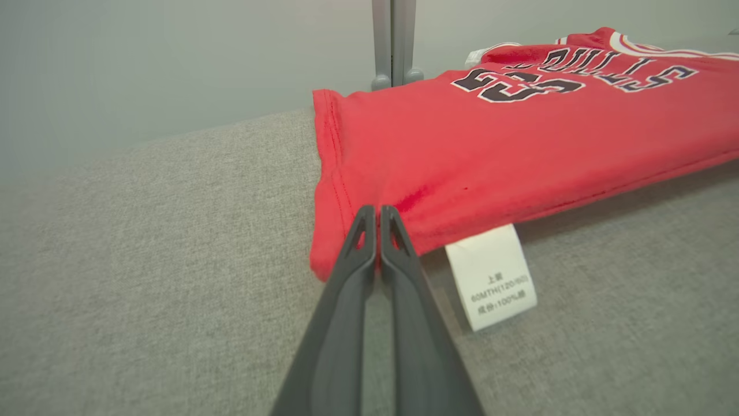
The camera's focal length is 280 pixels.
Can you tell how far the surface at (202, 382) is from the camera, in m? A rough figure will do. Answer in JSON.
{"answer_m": 0.11}

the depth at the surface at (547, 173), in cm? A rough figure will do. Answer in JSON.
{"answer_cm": 13}

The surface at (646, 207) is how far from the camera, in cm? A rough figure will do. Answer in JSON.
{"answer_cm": 15}

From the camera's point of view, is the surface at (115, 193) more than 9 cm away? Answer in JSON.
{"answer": true}

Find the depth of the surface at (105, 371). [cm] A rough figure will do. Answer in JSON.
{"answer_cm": 11}

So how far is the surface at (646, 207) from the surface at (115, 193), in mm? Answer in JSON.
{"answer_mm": 334}

